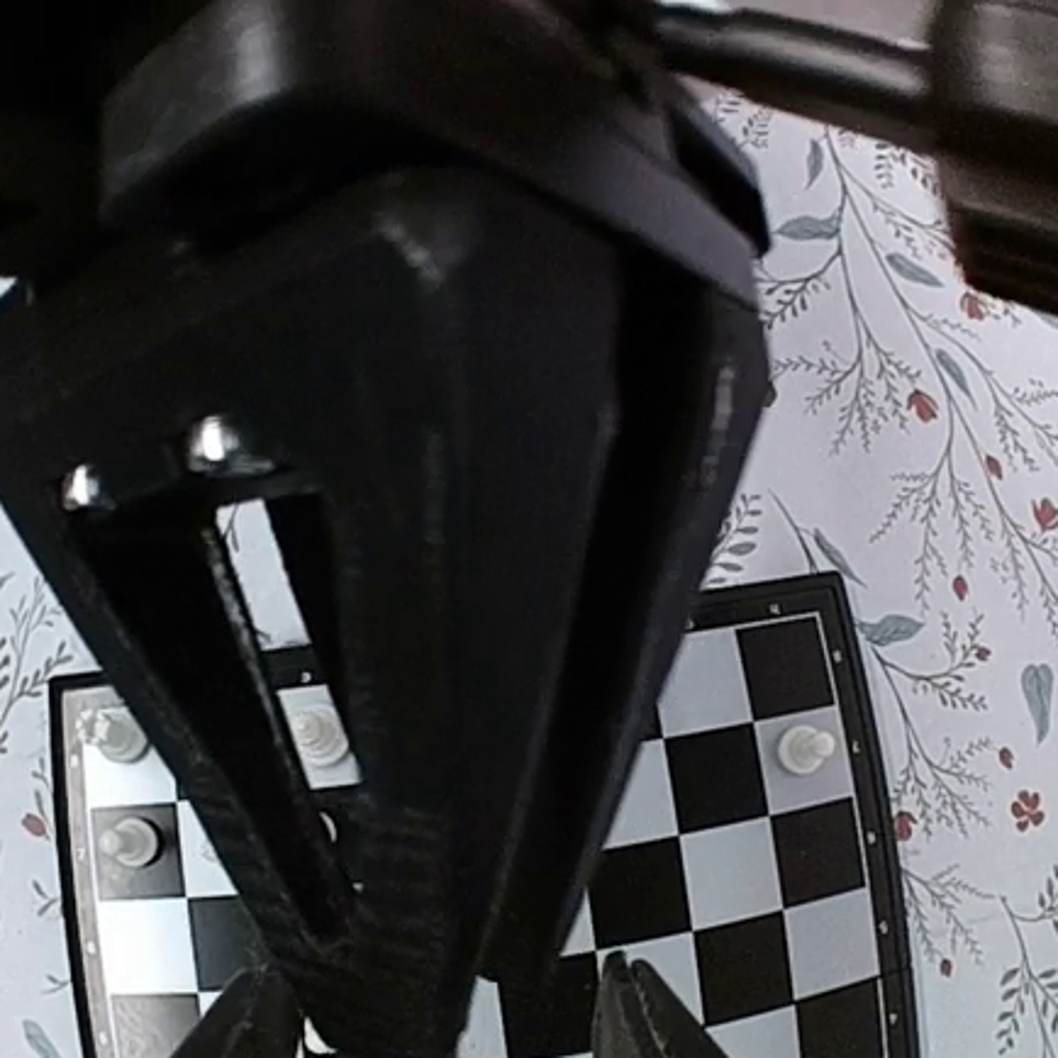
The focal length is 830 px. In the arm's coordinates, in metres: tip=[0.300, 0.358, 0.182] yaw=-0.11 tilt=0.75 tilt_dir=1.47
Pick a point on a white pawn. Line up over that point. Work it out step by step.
White pawn: at (808, 747)
Going straight down, the gripper lands at: (441, 1002)
Gap right in the image ≈ 0.117 m
Gap up in the image ≈ 0.041 m
Image right, in the arm's axes = (cos(yaw), sin(yaw)) = (cos(-0.11), sin(-0.11)) = (0.994, -0.110)
Image up, in the arm's axes = (-sin(yaw), cos(yaw)) = (0.110, 0.994)
Move = gap right · image right + gap up · image up = 0.117 · (0.994, -0.110) + 0.041 · (0.110, 0.994) = (0.121, 0.028) m
Goal = tip + move = (0.300, 0.358) + (0.121, 0.028) = (0.421, 0.386) m
Distance to move = √(0.121² + 0.028²) = 0.124 m
Lined up before moving (within 0.02 m)? 0.124 ≥ 0.02, so no
